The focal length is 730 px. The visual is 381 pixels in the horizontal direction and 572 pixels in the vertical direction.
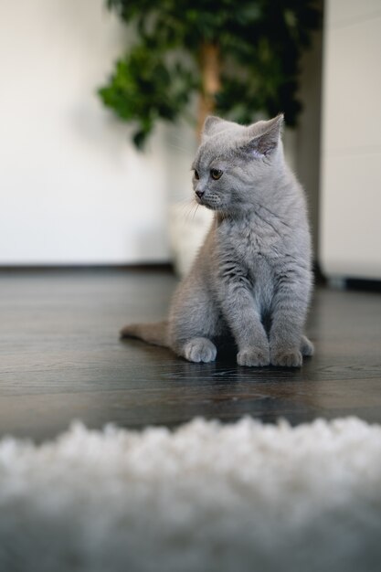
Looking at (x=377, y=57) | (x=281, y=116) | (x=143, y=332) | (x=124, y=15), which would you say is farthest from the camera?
(x=124, y=15)

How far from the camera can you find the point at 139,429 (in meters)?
1.00

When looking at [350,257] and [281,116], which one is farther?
[350,257]

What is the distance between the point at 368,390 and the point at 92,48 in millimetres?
3605

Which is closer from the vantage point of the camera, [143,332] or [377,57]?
[143,332]

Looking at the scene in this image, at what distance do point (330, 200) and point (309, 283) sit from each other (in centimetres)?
197

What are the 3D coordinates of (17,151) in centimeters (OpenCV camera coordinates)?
(-102, -79, 430)

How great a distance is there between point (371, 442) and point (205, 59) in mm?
3496

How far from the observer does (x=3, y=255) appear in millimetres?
4367

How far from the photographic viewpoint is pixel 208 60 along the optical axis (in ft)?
13.3

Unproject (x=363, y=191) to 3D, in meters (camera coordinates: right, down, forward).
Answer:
(0.77, -0.42, 3.26)

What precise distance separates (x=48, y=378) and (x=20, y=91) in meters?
3.22

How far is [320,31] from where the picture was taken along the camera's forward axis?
443cm

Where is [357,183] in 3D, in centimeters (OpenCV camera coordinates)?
(75, -46, 328)

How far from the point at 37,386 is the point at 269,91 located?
311cm

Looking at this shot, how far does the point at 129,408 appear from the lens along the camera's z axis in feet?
3.75

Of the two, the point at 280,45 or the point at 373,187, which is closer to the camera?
the point at 373,187

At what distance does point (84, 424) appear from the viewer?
1.03 m

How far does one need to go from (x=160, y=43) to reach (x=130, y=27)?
15.6 inches

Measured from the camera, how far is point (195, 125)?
167 inches

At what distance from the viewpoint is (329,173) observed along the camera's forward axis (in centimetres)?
346

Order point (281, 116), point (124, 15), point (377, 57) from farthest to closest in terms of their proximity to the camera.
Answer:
point (124, 15) > point (377, 57) > point (281, 116)

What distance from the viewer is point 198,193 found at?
154cm
